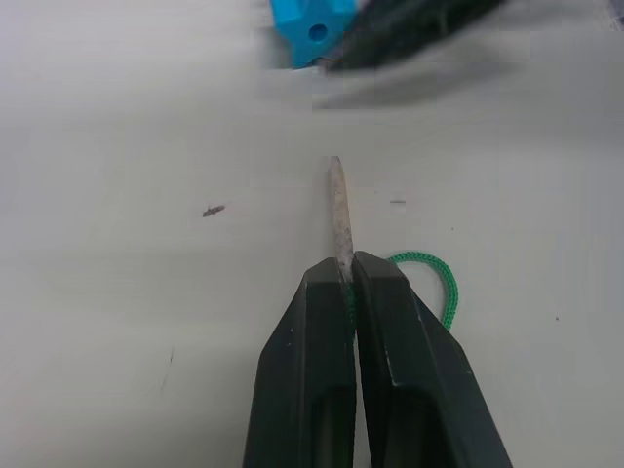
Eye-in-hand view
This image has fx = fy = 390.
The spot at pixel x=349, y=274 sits 93 millimetres from the camera.
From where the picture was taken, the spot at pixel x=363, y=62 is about 136 millimetres away.
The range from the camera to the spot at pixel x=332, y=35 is 141 millimetres.
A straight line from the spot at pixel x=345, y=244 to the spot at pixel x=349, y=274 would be 13 millimetres long.
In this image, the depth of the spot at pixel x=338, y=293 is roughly 76 millimetres.
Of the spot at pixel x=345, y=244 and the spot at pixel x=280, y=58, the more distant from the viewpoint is the spot at pixel x=280, y=58.
